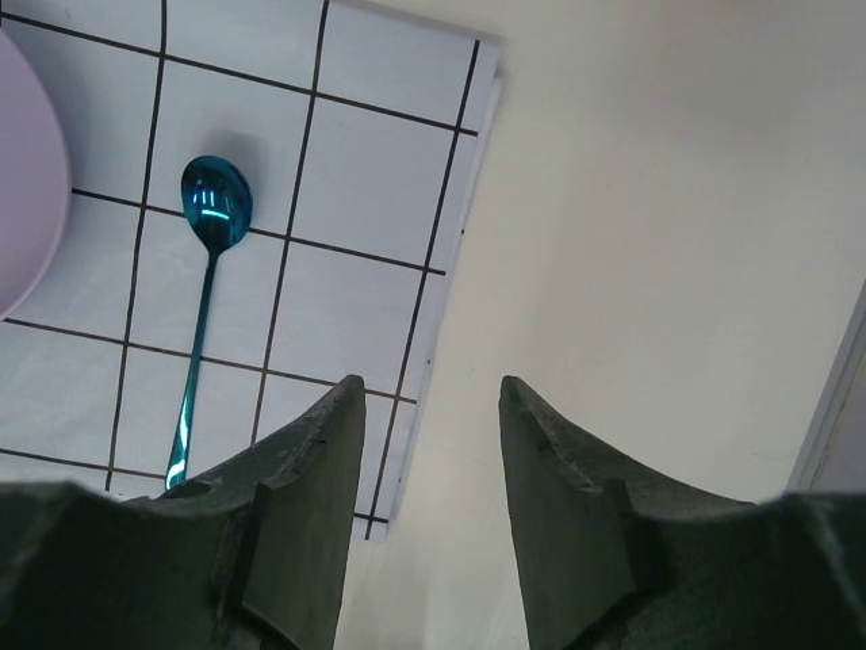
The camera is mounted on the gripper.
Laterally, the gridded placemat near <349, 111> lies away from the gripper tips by 1.8 inches left.
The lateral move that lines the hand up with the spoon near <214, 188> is 4.4 inches left.
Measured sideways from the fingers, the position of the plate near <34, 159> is 8.4 inches left.
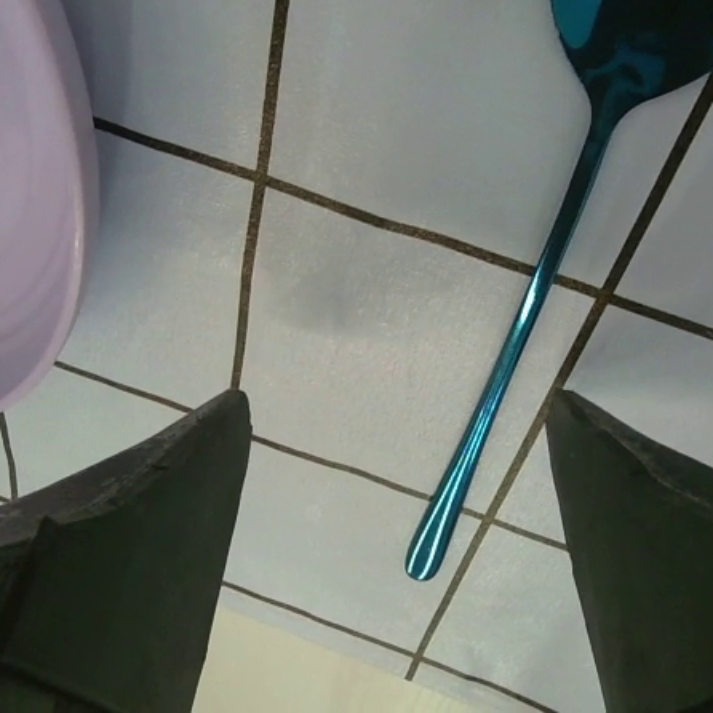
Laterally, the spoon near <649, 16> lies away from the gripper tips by 1.7 inches right.
